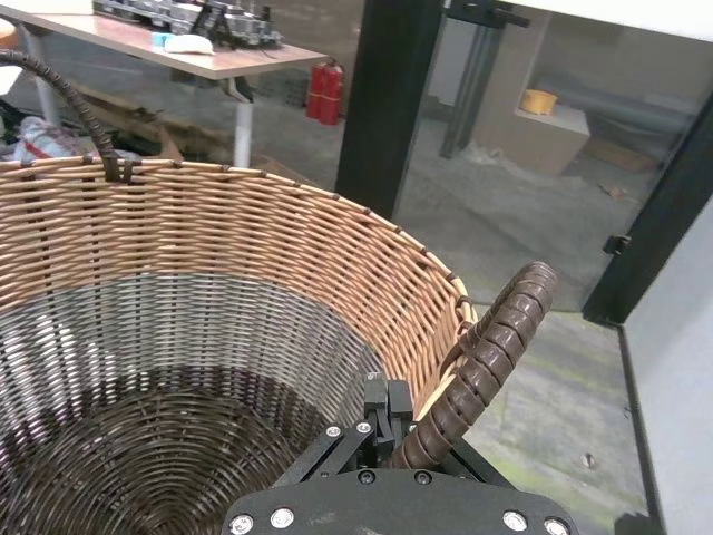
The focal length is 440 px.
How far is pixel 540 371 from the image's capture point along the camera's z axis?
1536 mm

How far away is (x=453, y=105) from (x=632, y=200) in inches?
25.77

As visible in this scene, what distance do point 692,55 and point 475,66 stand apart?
0.556m

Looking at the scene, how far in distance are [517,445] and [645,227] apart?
0.850m

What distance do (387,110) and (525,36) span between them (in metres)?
0.520

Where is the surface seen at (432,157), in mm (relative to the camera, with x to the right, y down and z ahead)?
(265, -390, 1526)

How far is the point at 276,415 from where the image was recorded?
45.1 cm

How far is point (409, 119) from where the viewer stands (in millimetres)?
1557

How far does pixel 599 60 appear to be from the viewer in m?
1.210

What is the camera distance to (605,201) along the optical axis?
143.1cm

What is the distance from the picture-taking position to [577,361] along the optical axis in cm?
161.6

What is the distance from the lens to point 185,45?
136.5 centimetres

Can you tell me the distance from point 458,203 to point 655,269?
73.2 cm

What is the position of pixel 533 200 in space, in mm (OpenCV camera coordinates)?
(596, -236, 1479)

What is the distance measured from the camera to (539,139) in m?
1.371

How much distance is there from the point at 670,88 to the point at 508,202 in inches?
20.95

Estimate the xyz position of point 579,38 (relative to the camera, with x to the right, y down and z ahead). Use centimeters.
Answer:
(61.5, -63.8, 119.9)

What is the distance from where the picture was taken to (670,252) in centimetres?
149.2
